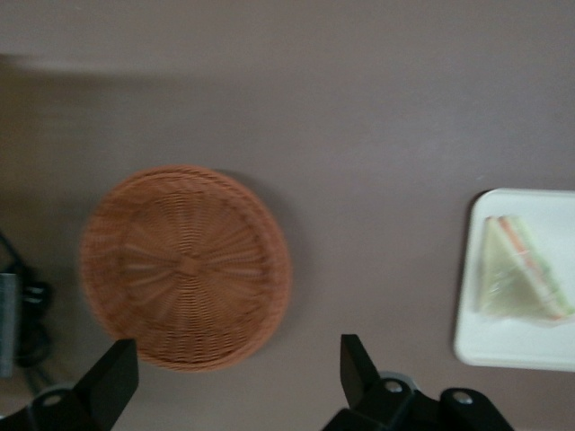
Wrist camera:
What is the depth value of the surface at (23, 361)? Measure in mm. 547 millimeters
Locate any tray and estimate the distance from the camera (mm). (504, 345), 523 millimeters
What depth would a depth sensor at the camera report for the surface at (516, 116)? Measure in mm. 476 millimeters
